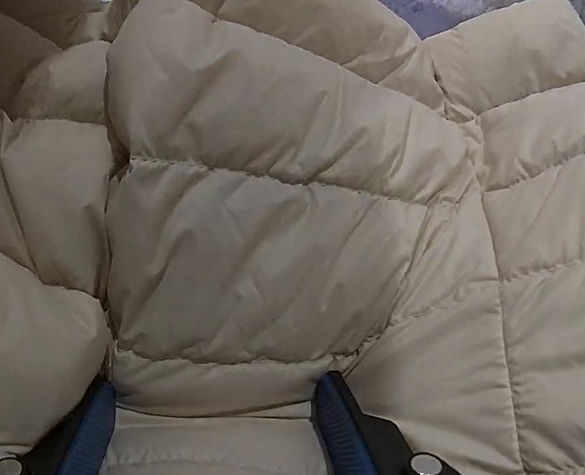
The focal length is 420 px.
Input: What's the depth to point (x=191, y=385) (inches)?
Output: Somewhere near 3.9 inches.
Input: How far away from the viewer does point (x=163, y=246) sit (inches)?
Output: Approximately 3.7 inches.
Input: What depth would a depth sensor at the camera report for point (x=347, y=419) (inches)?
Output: It's about 3.6 inches away.
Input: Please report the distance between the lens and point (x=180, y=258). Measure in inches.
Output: 3.8 inches, roughly.
